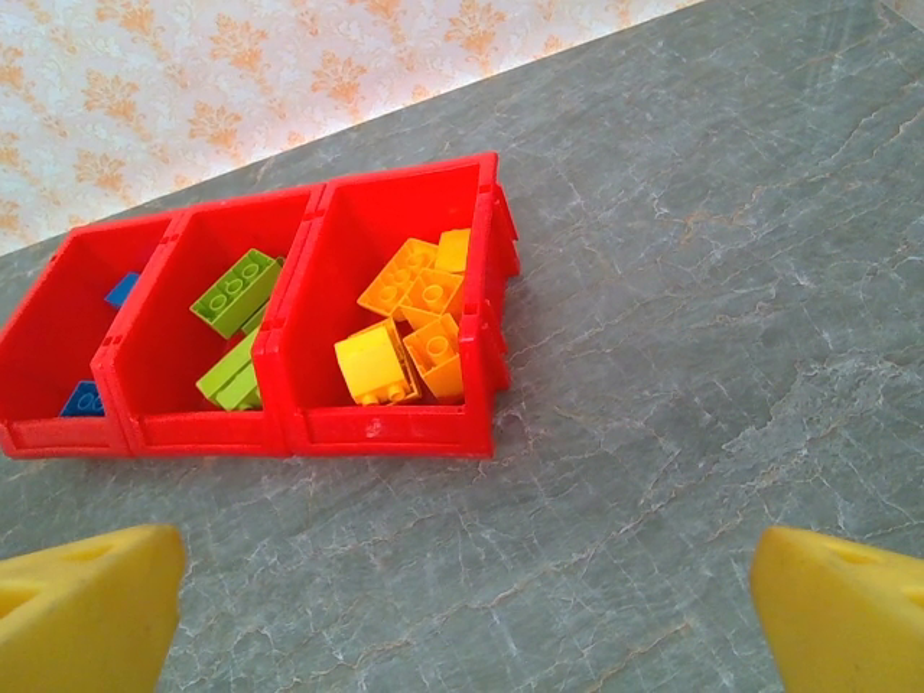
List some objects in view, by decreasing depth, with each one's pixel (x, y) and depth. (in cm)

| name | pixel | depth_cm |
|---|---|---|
| blue toy block | [117, 296] | 46.1 |
| red plastic bin | [48, 345] | 42.6 |
| blue toy block | [85, 399] | 41.7 |
| green toy block | [240, 292] | 40.0 |
| red plastic bin | [360, 221] | 39.2 |
| yellow toy block | [384, 295] | 38.5 |
| red plastic bin | [158, 357] | 38.3 |
| green toy block | [238, 358] | 37.6 |
| yellow toy block | [452, 249] | 37.1 |
| green toy block | [241, 393] | 35.7 |
| yellow toy block | [435, 293] | 35.2 |
| yellow toy block | [433, 350] | 32.7 |
| yellow toy block | [373, 363] | 31.5 |

